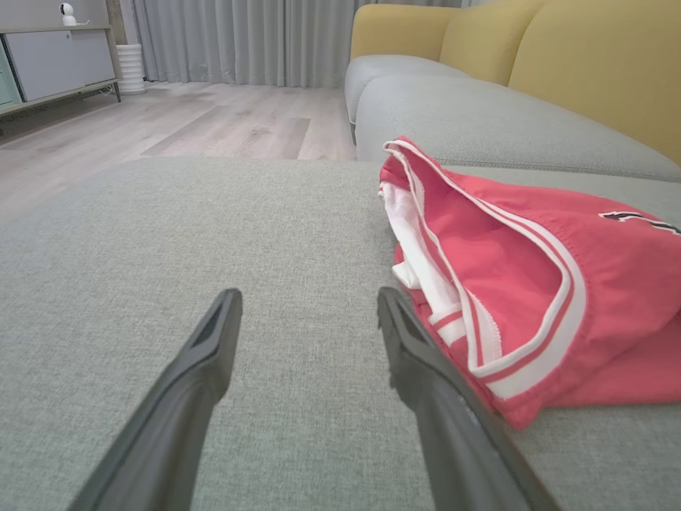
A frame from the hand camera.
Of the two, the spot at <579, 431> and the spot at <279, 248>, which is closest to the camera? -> spot at <579, 431>
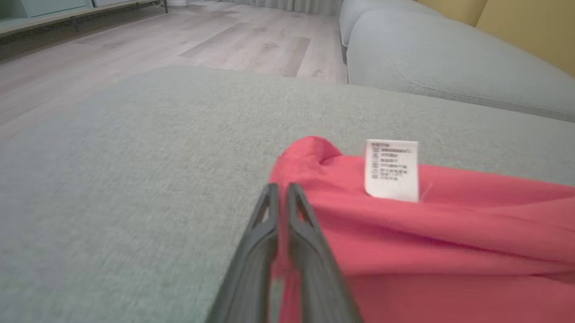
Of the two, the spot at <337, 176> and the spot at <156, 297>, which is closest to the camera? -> spot at <156, 297>
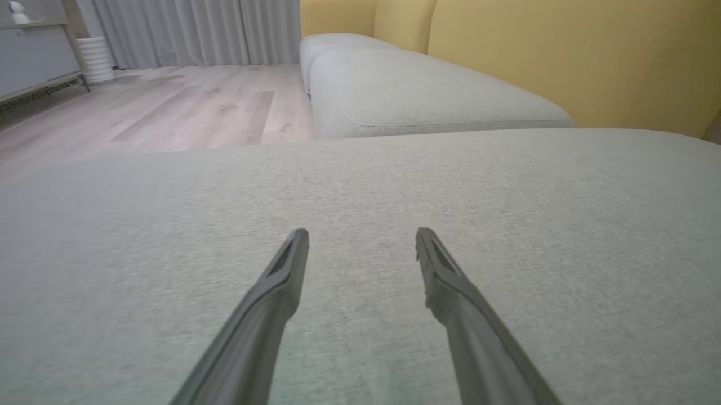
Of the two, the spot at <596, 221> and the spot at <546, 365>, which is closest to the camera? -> spot at <546, 365>
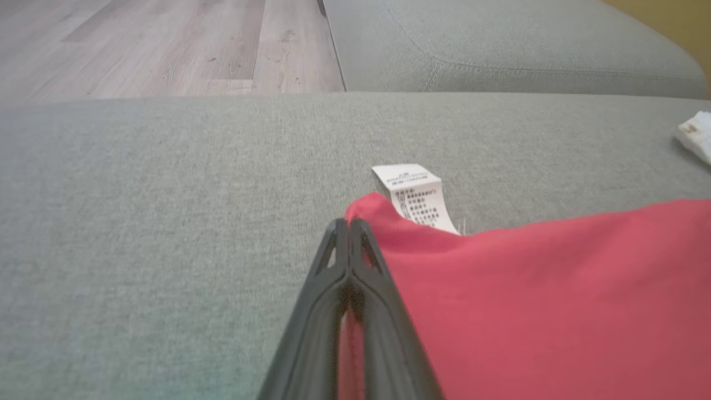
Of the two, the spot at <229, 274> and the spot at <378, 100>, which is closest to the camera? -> spot at <229, 274>
